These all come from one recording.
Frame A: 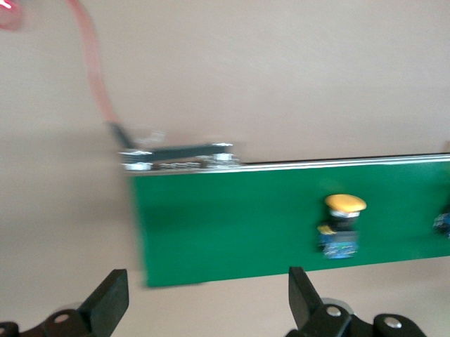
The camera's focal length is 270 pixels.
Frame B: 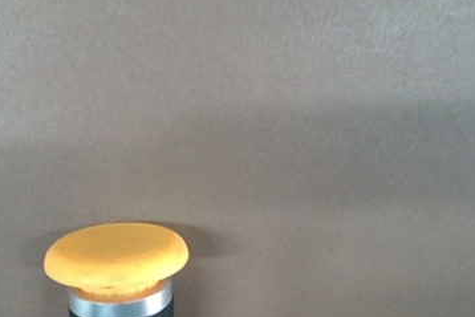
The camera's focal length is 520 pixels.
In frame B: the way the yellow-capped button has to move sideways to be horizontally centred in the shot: right.
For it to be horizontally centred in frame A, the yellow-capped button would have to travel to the left.
